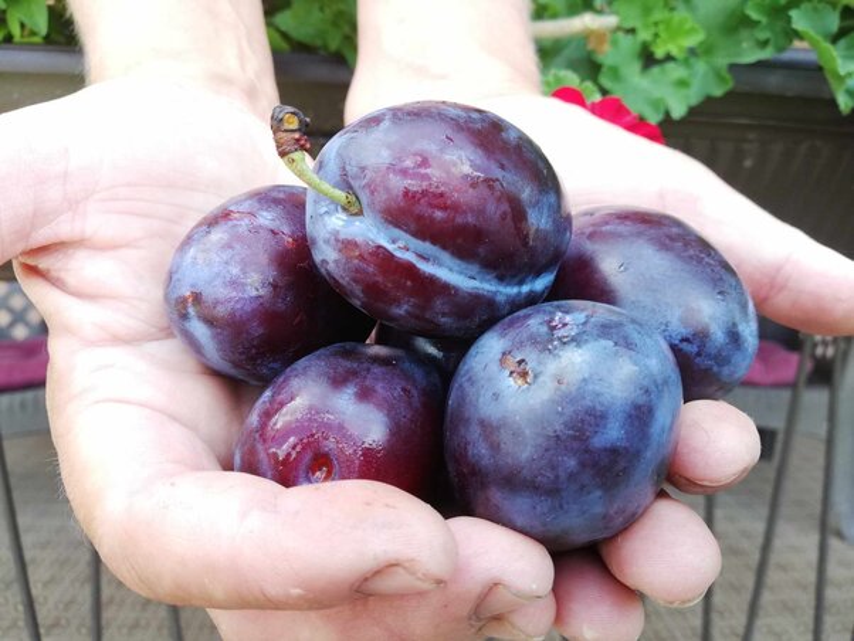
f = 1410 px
gripper aperture needed for the plum located at [433, 214]? Answer: around 4.7 cm
How long is the plum stem located at [297, 156], measured along its longest visible side? Answer: around 2.6 cm
What does the fruit cluster located at [460, 324] measure lengthwise? Answer: around 11.7 cm
If I drew a straight line from the red flower located at [612, 112] to the plum stem located at [297, 156], how long would it be? Answer: around 18.7 cm
